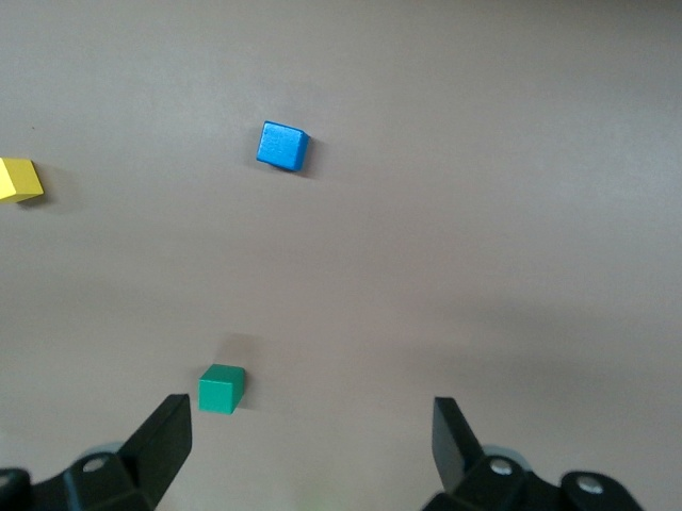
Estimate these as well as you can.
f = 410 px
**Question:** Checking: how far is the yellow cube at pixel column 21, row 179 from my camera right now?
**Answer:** Maybe 21.9 in.

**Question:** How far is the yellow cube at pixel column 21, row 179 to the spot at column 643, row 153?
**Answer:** Roughly 32.5 in in a straight line.

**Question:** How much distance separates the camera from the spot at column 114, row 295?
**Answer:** Around 24.0 in.

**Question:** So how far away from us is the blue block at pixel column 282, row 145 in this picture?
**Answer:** I'd say 19.8 in.

